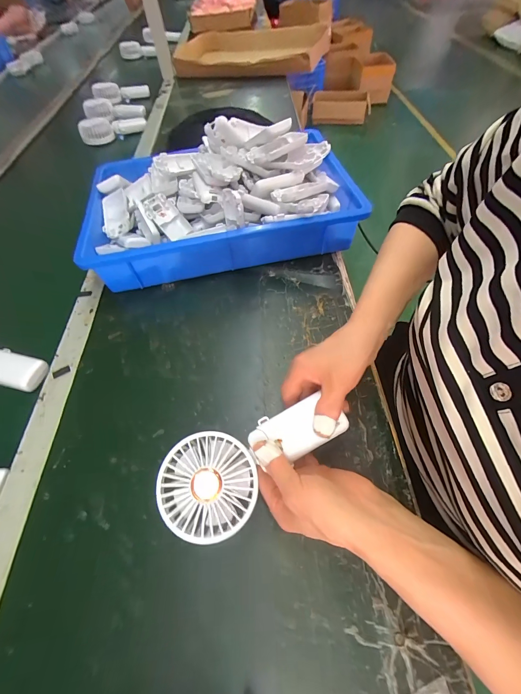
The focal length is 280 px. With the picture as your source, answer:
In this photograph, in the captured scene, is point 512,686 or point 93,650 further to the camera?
point 93,650

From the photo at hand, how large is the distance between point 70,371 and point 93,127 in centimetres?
86.4

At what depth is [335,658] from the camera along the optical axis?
224 mm

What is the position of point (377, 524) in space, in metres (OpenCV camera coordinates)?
(0.086, 0.130, 0.205)

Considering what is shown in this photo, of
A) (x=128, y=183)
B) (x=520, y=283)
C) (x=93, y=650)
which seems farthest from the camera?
(x=128, y=183)

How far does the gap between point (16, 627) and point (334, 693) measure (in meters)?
0.272

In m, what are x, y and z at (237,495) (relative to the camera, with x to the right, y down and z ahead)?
(-0.020, 0.127, 0.239)

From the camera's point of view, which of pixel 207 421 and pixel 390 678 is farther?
pixel 207 421

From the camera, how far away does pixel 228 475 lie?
24.4cm

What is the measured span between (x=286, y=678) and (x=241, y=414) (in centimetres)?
21.9

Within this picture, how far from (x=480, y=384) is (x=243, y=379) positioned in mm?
246

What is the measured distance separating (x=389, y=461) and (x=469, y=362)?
5.88 inches

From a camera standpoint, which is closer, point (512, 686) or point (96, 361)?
point (512, 686)

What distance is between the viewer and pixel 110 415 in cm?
34.3

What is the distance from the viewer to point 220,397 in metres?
0.357

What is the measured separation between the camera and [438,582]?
192mm

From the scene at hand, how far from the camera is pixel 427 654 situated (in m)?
0.221

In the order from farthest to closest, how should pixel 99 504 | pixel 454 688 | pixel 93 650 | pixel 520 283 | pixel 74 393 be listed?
pixel 74 393 → pixel 99 504 → pixel 93 650 → pixel 454 688 → pixel 520 283

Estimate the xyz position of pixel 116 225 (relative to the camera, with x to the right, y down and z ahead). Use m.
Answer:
(-0.248, -0.210, 0.483)

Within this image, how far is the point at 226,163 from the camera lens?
0.453 m

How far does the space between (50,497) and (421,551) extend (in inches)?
13.97

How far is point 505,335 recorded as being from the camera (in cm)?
17.7

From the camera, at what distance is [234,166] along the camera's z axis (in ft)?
1.438
